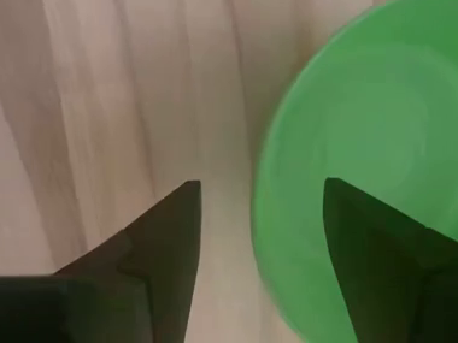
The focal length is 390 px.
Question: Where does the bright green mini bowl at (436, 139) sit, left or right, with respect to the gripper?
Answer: Right.

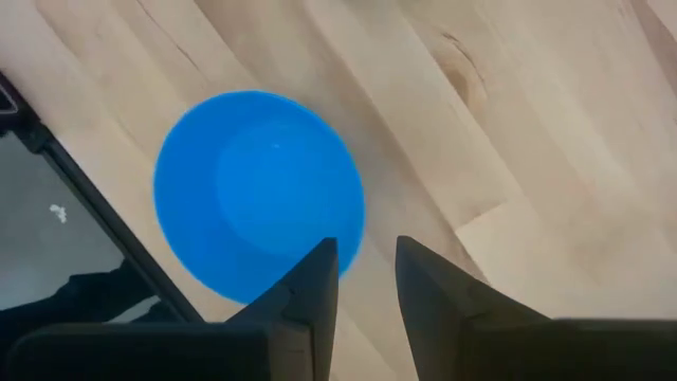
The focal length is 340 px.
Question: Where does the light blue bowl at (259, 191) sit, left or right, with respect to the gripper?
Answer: Left.

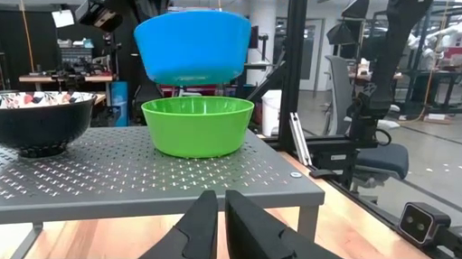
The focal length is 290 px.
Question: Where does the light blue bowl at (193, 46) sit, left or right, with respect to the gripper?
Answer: Left.

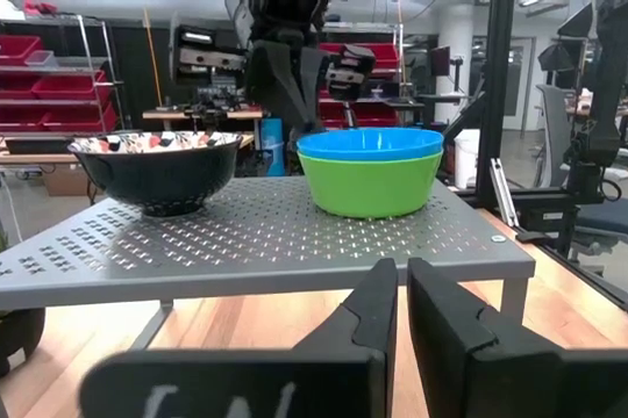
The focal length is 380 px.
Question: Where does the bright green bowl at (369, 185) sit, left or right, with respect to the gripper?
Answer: Left.

